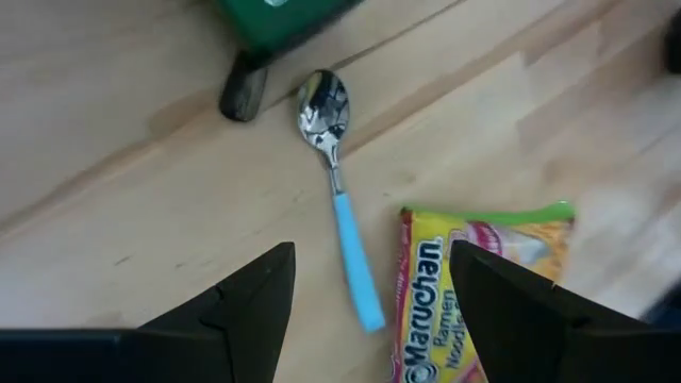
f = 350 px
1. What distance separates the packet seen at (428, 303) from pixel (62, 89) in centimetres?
~20.8 cm
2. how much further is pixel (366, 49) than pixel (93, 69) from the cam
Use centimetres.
Close to 4.2 cm.
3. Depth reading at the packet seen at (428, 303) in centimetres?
The camera is 20.2 cm from the packet seen at (428, 303).
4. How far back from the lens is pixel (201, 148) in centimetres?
Approximately 16.8 cm.
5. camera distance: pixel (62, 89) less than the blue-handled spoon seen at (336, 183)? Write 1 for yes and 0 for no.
1
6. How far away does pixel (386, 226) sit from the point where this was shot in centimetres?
About 21.7 cm.
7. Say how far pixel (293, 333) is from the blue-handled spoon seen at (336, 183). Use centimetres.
Roughly 9.6 cm.
